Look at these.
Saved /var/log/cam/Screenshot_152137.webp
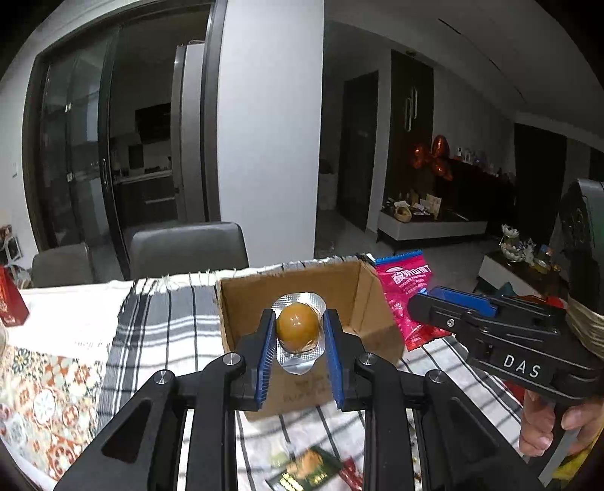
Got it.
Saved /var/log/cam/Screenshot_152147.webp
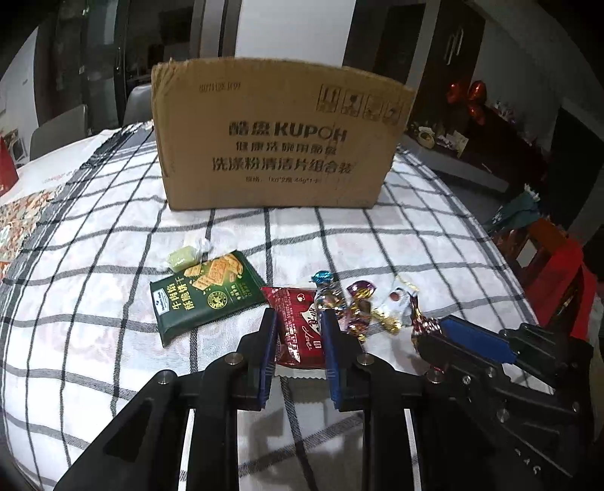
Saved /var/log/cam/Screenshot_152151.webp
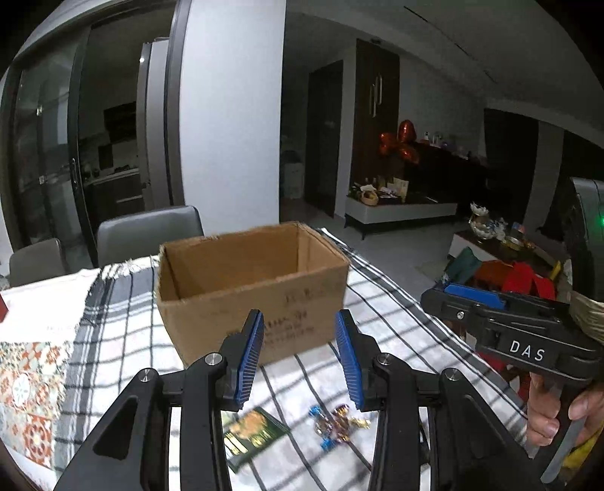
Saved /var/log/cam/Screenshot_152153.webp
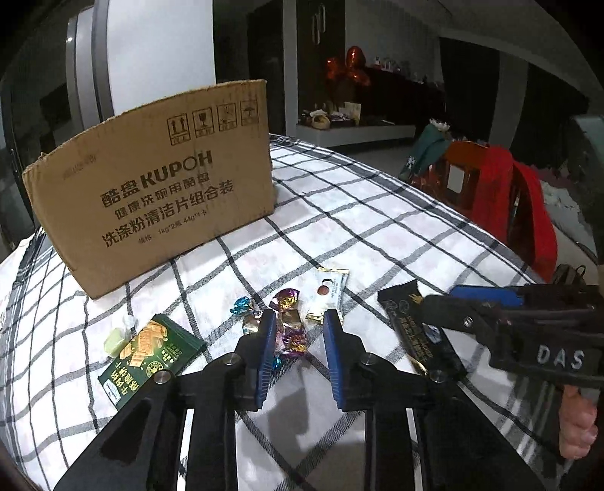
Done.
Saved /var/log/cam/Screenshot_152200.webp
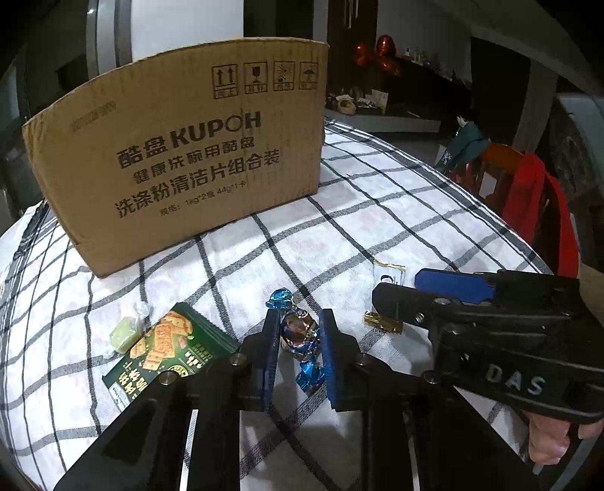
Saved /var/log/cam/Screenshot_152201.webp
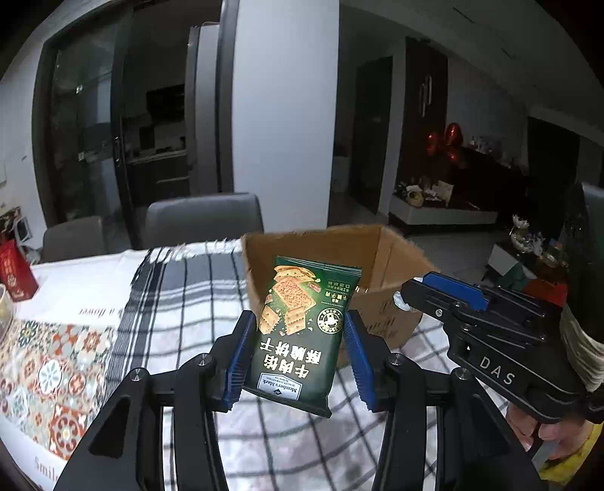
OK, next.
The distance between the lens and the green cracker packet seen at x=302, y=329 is 11.5 cm.
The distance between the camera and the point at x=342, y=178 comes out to 347.5 cm.
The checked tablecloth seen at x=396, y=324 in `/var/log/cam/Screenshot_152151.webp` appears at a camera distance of 39.4 cm.
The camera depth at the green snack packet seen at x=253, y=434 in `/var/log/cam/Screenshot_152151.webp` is 20.9 cm.
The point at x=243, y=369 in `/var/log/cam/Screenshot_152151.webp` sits 7.8 cm from the camera.
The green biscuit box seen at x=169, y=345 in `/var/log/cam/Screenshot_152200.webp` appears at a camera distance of 11.2 cm.
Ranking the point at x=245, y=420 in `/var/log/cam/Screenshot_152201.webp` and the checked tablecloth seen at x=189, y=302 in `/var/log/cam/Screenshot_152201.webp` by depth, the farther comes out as the checked tablecloth seen at x=189, y=302 in `/var/log/cam/Screenshot_152201.webp`.
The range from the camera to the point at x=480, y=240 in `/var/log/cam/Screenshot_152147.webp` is 27.7 cm.
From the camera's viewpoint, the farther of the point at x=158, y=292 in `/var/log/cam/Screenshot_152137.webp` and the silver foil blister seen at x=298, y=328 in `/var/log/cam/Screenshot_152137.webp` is the point at x=158, y=292 in `/var/log/cam/Screenshot_152137.webp`.
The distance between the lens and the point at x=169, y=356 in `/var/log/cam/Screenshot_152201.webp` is 30.3 cm.
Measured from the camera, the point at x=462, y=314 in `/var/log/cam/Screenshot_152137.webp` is 11.1 cm away.
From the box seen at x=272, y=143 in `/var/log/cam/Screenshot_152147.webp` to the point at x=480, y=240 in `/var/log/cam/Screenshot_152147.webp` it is 32.5 cm.
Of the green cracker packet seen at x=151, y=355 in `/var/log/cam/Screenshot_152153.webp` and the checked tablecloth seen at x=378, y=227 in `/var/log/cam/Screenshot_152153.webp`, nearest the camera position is the green cracker packet.
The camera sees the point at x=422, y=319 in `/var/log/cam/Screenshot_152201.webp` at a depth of 39.2 cm.
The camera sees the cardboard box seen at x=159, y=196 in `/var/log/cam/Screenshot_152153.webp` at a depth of 16.9 cm.
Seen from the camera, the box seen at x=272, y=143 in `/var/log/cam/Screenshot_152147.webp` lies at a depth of 18.5 cm.
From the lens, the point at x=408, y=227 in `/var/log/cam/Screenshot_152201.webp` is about 237.5 cm away.
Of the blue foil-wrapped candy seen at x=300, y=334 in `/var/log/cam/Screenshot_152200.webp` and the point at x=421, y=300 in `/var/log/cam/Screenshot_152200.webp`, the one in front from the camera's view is the point at x=421, y=300 in `/var/log/cam/Screenshot_152200.webp`.
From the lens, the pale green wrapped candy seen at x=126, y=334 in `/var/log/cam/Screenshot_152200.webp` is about 11.5 cm away.
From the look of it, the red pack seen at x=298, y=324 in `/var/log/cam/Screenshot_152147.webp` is 12.0 cm from the camera.
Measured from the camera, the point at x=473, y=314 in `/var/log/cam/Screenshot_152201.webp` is 9.6 cm away.
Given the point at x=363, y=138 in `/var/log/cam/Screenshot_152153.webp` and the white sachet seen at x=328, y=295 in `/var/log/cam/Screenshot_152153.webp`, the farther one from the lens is the point at x=363, y=138 in `/var/log/cam/Screenshot_152153.webp`.
